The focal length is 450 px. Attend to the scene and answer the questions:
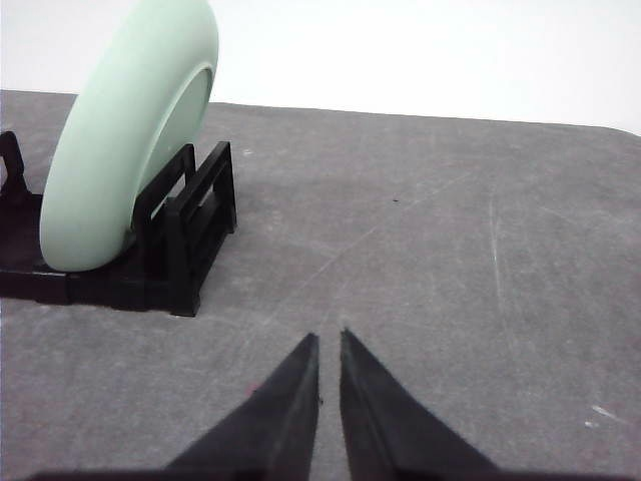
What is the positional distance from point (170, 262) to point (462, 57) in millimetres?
549

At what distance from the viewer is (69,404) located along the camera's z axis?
239 millimetres

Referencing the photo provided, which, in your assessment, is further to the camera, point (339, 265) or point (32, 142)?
point (32, 142)

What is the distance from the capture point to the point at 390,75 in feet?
2.210

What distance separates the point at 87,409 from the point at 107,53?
0.583 ft

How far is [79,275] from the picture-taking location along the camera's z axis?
29.3 centimetres

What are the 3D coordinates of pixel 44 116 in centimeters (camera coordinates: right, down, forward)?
(-38.0, -16.3, 60.7)

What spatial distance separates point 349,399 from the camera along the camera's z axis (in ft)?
0.327

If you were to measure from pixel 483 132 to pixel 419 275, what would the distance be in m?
0.373

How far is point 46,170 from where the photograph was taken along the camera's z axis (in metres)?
0.475

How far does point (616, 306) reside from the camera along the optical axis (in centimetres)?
33.1

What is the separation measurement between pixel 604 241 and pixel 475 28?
14.85 inches

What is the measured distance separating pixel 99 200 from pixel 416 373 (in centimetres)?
19.8

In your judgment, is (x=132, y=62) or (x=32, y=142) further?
(x=32, y=142)

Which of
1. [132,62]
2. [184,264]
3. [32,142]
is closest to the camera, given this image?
[132,62]

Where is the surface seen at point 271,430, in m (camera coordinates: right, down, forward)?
(-0.010, 0.032, 0.077)

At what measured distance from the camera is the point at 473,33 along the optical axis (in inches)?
25.19

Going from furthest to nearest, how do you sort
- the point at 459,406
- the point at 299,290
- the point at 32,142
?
1. the point at 32,142
2. the point at 299,290
3. the point at 459,406

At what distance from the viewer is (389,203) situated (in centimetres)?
44.8

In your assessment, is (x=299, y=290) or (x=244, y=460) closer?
(x=244, y=460)

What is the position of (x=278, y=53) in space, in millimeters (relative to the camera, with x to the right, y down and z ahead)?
(-74, -272, 665)

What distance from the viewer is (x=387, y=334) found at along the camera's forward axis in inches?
11.59

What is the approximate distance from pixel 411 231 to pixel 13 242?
322 mm
